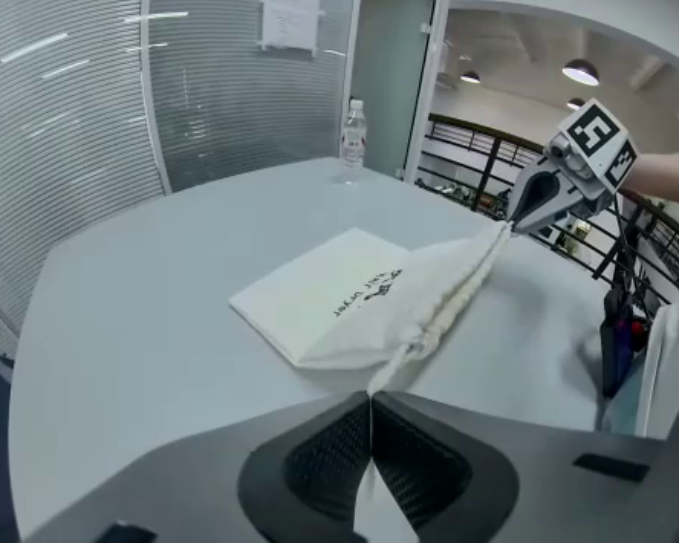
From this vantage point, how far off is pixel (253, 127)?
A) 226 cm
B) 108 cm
B) 108 cm
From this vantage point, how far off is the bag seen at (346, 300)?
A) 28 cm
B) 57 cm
A) 28 cm
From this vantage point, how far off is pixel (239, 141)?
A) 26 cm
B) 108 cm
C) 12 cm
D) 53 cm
B) 108 cm
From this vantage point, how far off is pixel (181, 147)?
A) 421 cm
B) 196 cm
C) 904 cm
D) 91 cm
D) 91 cm
